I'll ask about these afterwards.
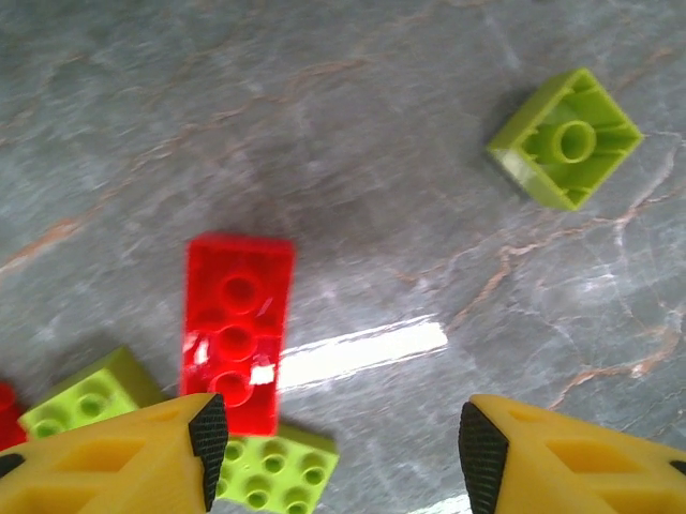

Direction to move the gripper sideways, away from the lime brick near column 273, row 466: right.
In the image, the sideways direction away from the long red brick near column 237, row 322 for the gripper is right.
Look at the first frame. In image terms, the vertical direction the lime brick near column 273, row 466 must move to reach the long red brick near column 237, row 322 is up.
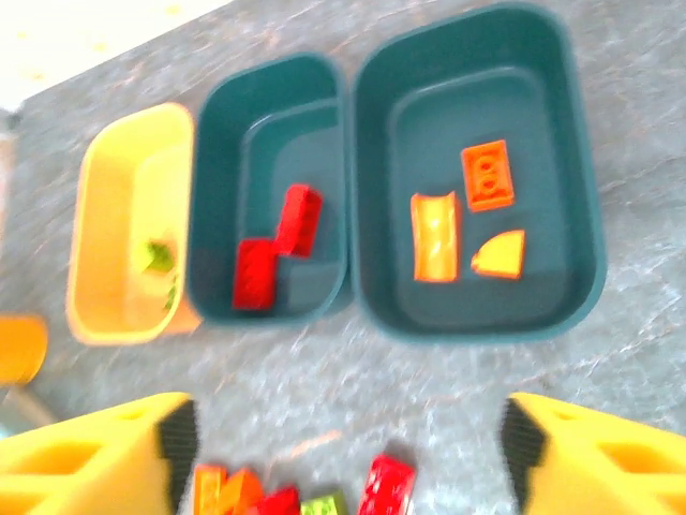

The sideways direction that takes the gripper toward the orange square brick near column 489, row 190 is right.
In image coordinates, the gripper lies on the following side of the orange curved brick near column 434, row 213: left.
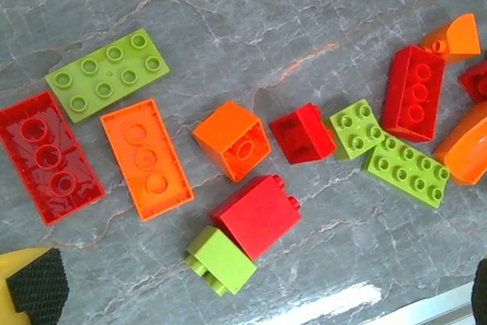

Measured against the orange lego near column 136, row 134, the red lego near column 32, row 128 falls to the left in the image.
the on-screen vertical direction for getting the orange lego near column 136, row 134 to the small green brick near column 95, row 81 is up
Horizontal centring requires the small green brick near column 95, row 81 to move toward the right.
